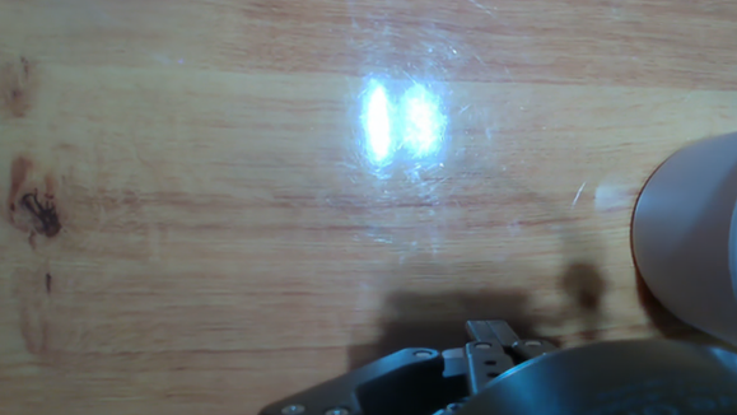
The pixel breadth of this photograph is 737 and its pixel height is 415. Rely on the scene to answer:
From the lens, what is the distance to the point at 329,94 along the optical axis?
38.6 centimetres

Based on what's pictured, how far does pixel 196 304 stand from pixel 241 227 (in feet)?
0.197

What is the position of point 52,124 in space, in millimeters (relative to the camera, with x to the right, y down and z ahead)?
(-212, -56, 396)

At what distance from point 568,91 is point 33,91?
1.174 feet

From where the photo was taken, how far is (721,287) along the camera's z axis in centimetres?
27.0

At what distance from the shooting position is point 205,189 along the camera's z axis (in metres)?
0.392

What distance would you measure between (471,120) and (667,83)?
0.428ft

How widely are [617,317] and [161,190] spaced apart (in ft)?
1.040

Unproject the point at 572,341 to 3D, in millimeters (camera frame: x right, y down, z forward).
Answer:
(136, 89, 381)

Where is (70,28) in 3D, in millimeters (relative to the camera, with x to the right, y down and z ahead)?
(-200, -120, 394)

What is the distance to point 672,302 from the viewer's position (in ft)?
1.133

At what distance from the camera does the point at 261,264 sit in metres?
0.390

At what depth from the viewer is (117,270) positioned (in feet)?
1.297

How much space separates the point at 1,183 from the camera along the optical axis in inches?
15.70

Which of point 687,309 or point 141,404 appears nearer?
point 687,309

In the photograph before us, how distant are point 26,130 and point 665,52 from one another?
1.407 ft

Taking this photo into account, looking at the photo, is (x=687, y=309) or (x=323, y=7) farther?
(x=323, y=7)

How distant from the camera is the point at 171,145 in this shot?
1.287 ft

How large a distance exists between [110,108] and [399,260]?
219 mm

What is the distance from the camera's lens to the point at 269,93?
38.9 cm

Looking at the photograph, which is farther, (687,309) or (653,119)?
(653,119)
